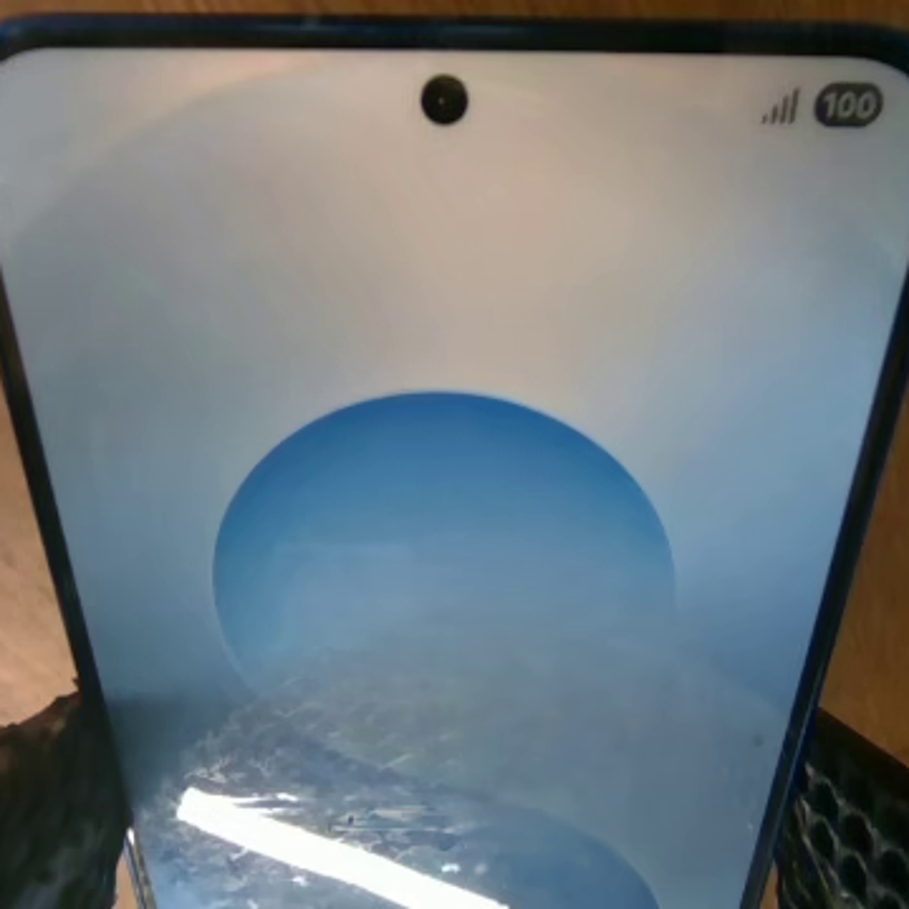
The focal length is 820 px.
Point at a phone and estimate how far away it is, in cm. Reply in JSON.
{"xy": [453, 289], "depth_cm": 6.8}
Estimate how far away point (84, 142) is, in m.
0.06
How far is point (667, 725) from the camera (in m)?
0.09
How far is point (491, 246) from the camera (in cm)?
6.6
